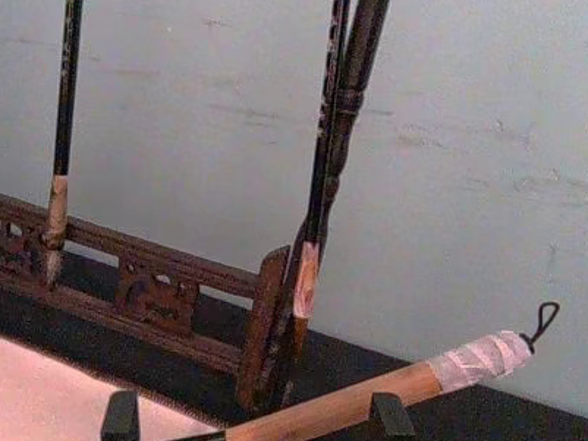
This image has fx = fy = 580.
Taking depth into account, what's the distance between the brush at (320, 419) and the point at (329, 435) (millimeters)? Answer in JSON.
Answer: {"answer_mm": 148}
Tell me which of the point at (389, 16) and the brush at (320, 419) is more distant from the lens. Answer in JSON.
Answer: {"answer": "point at (389, 16)"}
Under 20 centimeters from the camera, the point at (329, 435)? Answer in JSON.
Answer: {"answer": false}
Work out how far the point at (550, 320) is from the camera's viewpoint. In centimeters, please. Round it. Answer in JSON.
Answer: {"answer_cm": 43}
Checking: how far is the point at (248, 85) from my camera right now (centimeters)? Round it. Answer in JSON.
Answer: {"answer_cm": 44}
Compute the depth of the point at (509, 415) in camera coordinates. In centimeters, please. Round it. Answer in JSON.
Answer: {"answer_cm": 42}
